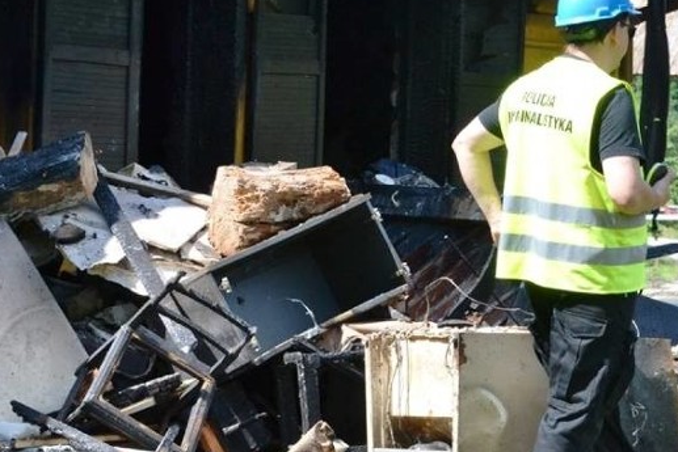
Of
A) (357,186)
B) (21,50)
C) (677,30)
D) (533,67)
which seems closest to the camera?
(21,50)

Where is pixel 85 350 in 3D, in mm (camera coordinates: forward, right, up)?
(16003, -1366, -673)

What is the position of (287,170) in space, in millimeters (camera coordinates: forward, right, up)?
(17432, -300, 324)

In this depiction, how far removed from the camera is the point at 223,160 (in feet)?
68.6

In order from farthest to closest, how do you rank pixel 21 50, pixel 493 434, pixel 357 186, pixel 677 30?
pixel 677 30, pixel 357 186, pixel 21 50, pixel 493 434

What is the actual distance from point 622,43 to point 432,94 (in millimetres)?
13212

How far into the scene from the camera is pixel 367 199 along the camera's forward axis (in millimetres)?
17046

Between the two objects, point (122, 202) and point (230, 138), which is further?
point (230, 138)

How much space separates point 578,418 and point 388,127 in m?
14.4

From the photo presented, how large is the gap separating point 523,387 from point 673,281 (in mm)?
48071

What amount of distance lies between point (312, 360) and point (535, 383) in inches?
53.3

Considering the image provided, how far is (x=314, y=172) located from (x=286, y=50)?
456 centimetres

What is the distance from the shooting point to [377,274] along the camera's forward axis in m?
17.6

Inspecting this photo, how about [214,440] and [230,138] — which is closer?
[214,440]

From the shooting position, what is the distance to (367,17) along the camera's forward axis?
989 inches

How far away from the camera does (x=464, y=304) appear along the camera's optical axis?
760 inches

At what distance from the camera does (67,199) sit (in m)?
16.5

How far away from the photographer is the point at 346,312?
16749mm

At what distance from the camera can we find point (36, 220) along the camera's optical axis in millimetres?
16463

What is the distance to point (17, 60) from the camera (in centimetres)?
1851

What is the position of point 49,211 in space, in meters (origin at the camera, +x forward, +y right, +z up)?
(16.44, -1.61, 0.08)

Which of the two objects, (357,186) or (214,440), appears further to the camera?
(357,186)

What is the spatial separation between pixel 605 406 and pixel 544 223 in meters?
0.70
